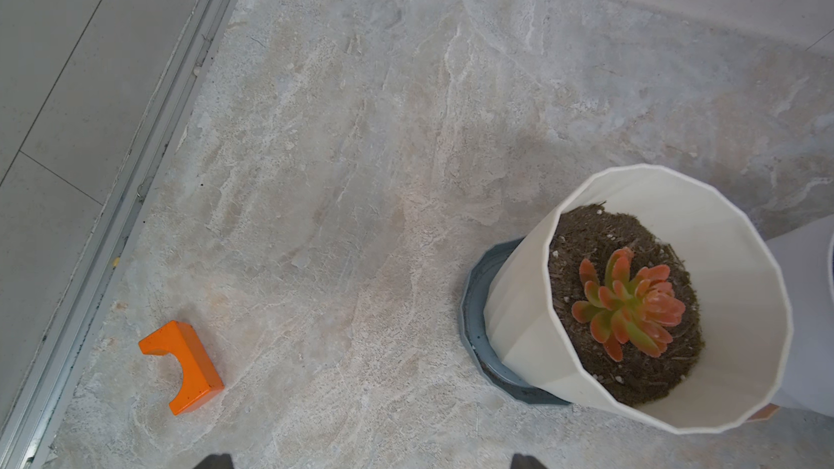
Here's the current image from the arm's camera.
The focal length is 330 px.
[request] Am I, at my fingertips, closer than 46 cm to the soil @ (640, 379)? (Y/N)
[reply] Y
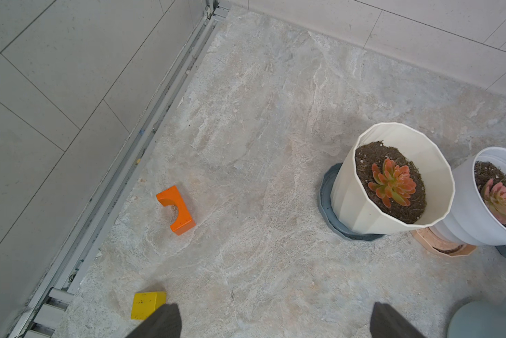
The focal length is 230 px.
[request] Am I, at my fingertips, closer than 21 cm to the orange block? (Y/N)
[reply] N
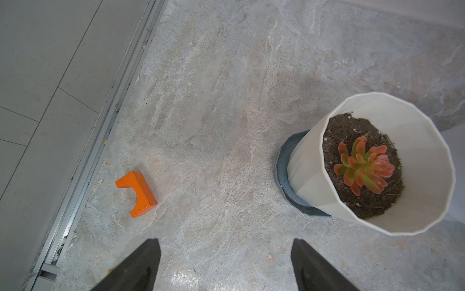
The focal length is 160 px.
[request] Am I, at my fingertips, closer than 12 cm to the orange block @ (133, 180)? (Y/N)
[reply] N
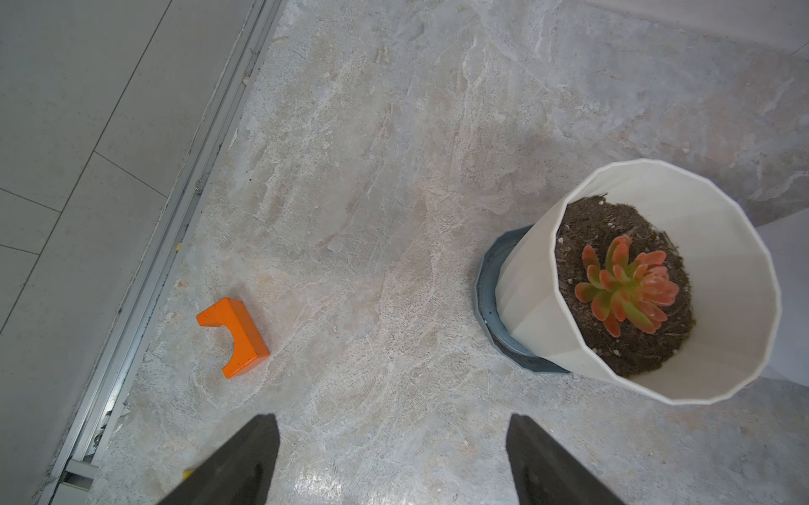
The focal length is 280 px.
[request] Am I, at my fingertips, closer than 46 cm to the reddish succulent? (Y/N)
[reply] Y
